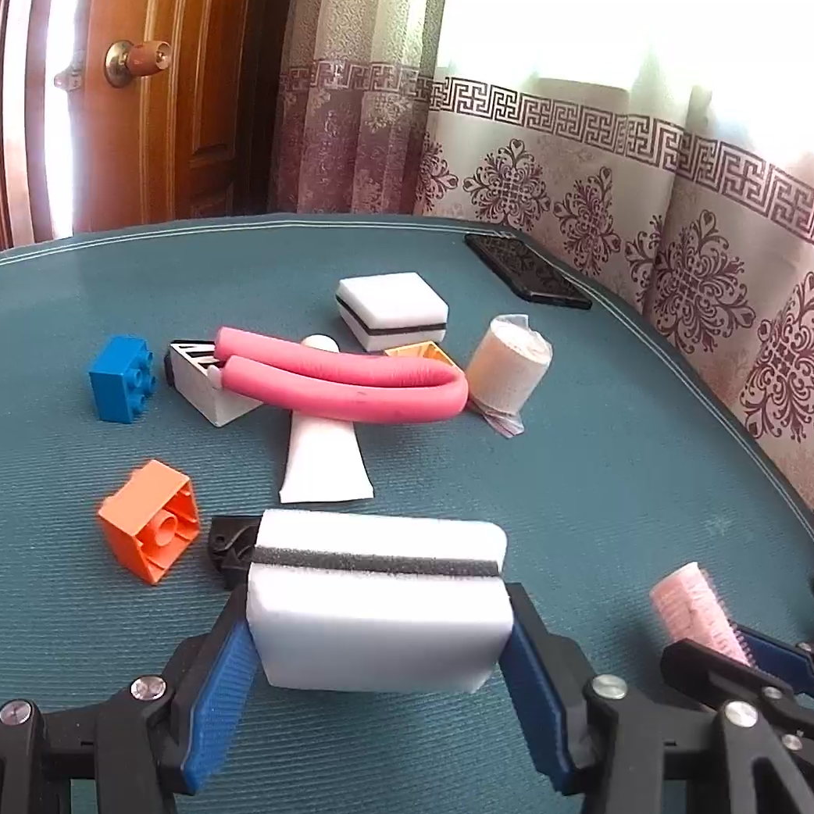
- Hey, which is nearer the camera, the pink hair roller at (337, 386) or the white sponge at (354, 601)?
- the white sponge
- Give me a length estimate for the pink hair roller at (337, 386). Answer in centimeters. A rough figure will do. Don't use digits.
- ten centimetres
